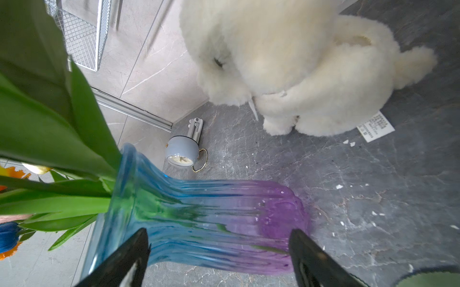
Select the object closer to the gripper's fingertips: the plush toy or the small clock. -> The plush toy
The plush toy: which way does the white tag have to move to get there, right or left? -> Left
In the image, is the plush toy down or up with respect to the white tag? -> Up
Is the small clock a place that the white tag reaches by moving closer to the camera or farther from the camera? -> Farther
